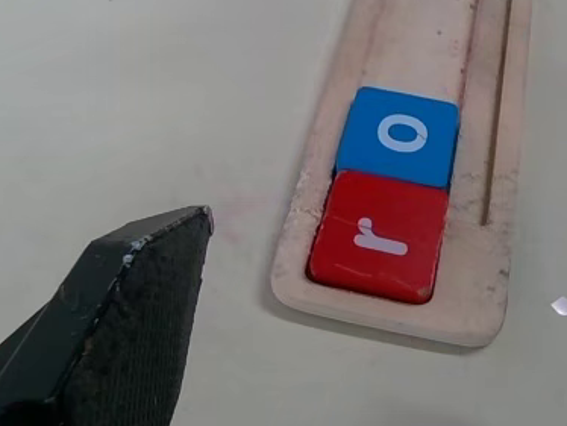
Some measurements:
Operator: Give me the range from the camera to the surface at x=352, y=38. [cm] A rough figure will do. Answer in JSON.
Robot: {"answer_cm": 19}
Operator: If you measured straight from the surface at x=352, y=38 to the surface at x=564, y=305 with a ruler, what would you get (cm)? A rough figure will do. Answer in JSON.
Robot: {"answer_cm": 10}
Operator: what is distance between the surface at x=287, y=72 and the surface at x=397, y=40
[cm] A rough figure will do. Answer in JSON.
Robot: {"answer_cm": 4}
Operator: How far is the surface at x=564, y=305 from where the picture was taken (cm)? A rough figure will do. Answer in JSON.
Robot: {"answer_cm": 14}
